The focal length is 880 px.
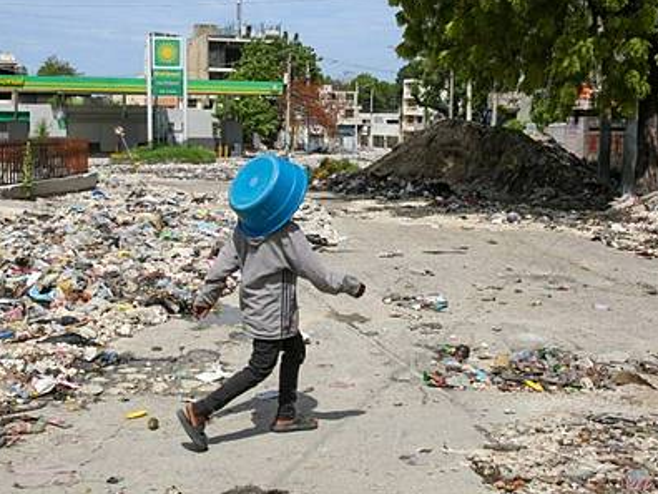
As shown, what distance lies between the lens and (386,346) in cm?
771

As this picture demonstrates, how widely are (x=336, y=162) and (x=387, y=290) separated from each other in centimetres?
2417

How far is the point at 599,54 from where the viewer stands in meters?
18.1

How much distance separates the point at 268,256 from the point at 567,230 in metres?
13.7

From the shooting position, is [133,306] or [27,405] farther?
[133,306]

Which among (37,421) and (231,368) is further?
(231,368)

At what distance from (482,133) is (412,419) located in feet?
74.8

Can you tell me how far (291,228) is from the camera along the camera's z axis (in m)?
5.07

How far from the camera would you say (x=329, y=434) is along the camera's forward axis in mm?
5364

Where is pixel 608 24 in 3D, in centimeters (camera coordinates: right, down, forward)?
(558, -445, 1800)

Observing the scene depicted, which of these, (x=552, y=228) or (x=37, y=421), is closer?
(x=37, y=421)

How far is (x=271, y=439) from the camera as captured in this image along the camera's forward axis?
17.3 ft

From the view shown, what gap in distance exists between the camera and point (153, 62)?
47891mm

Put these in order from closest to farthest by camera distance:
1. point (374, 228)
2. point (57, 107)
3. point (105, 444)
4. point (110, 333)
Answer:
point (105, 444), point (110, 333), point (374, 228), point (57, 107)

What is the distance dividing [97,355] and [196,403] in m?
2.13

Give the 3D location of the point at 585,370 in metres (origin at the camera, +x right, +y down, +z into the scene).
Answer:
(1.97, 0.95, 6.91)

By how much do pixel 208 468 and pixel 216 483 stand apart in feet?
0.72

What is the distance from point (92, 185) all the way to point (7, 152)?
15.9 ft

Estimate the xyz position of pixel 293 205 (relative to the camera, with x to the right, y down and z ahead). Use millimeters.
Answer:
(-203, -235, 4992)

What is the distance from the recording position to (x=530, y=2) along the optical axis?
714 inches

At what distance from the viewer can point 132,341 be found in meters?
7.61

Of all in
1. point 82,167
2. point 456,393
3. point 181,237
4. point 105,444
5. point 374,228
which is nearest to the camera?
point 105,444

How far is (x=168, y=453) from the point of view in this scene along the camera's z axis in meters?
5.03
